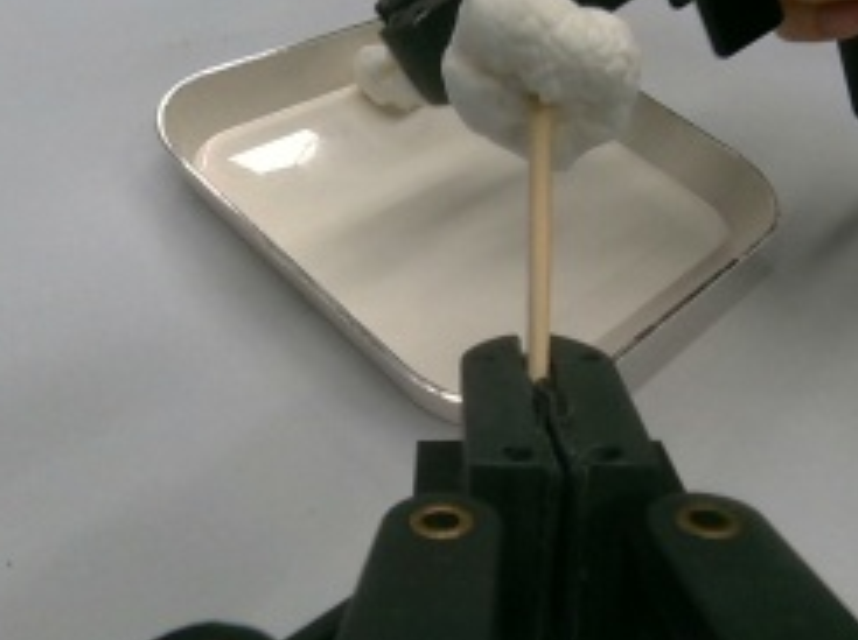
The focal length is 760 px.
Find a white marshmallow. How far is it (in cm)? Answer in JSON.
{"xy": [548, 50], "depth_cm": 10.2}
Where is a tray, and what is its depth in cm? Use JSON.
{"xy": [372, 197], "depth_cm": 23.1}
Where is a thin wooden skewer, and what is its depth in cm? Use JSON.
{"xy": [541, 120], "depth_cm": 11.5}
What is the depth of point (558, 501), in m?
0.081
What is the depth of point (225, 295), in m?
0.199
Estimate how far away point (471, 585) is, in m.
0.063
